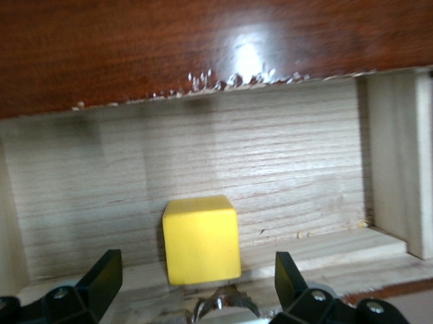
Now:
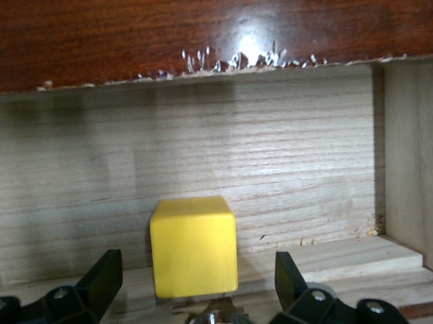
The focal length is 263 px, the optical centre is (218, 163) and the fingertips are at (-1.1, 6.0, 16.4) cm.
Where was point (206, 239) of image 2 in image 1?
[212, 234]
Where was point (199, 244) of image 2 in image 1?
[206, 238]
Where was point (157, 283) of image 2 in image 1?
[170, 273]
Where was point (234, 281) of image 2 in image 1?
[237, 269]
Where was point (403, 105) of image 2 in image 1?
[384, 109]
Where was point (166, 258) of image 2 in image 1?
[177, 251]
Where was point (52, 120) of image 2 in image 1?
[72, 132]
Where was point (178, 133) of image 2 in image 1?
[183, 140]
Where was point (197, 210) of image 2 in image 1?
[203, 208]
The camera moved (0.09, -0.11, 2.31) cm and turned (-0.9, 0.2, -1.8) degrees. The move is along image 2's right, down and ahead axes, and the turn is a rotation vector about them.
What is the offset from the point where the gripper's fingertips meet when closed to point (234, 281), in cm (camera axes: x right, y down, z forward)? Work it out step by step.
Same point in image 1: (237, 269)
Lens distortion: small
Corrected for the turn = (237, 269) rotated by (0.9, -0.2, 1.8) degrees = (233, 265)
Parallax in y = 265 - 281 = -16 px
Pixels from centre = 265 - 163 = 102 px
Depth = (focal length * move down - pixels from centre * move ahead) / parallax = (263 * (-0.11) - 102 * 2.31) / (-16) = (-28.93 - 235.62) / (-16) = -264.55 / (-16) = 16.5 cm
Right of the camera = (x - centre x) * depth / focal length = (234 - 218) * 16.5 / 263 = 1.0 cm
Down from the camera = (y - centre y) * depth / focal length = (281 - 163) * 16.5 / 263 = 7.4 cm
Offset = (right, down, depth) - fingertips = (1.0, 7.4, 16.5) - (-1.1, 6.0, 16.4) = (2.1, 1.4, 0.1) cm
Would the fingertips close on that exact spot? maybe
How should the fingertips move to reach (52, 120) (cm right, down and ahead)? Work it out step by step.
Same point in image 1: (72, 132)
Lens distortion: small
Corrected for the turn = (72, 132) rotated by (0.9, -0.2, 1.8) degrees = (72, 123)
Parallax in x = 72 - 52 = 20 px
Pixels from centre = 72 - 218 = -146 px
Depth = (focal length * move right - pixels from centre * move ahead) / parallax = (263 * 0.09 - (-146) * 2.31) / 20 = (23.67 - (-337.26)) / 20 = 360.93 / 20 = 18.0 cm
Right of the camera ~ -11.5 cm
Down from the camera ~ -3.0 cm
Offset = (right, down, depth) - fingertips = (-11.5, -3.0, 18.0) - (-1.1, 6.0, 16.4) = (-10.4, -9.0, 1.6) cm
Would the fingertips close on that exact spot? no
